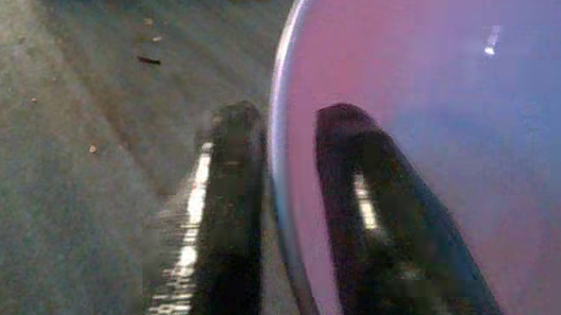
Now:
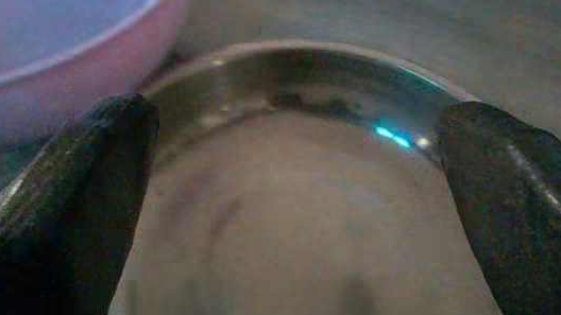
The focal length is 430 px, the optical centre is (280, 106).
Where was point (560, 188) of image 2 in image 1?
on the gripper
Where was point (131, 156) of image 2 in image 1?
on the gripper
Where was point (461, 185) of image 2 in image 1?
on the gripper
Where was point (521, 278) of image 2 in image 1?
on the gripper
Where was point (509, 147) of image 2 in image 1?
on the gripper
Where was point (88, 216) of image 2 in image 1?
on the gripper
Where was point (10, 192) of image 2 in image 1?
on the gripper
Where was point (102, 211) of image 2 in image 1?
on the gripper
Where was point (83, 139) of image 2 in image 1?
on the gripper
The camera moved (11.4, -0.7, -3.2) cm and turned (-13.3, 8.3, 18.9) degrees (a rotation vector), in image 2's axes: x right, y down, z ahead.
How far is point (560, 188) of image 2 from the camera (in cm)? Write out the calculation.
In image 1: it moves with the camera, so can't triangulate
Estimated depth ≈ 6.2 cm
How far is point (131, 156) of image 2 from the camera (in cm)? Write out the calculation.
In image 1: it moves with the camera, so can't triangulate
Estimated depth ≈ 7.9 cm
